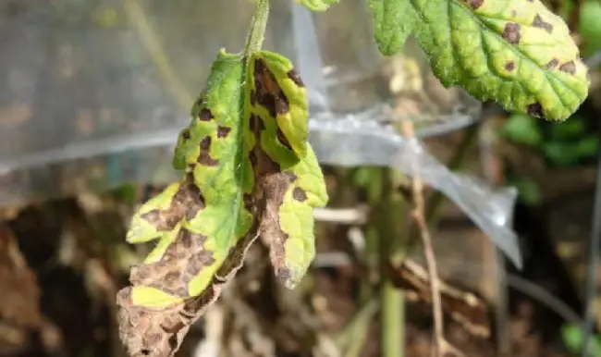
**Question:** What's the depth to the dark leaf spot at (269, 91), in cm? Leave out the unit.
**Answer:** 28.3

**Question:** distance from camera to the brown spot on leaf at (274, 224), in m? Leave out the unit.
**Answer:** 0.287

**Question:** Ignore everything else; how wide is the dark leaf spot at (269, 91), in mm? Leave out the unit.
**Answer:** 6

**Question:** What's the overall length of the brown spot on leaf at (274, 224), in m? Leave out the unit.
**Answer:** 0.025

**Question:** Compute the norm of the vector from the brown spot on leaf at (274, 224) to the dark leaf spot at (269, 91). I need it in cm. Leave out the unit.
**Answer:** 3.1

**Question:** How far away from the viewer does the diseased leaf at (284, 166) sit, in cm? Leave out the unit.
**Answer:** 28.2

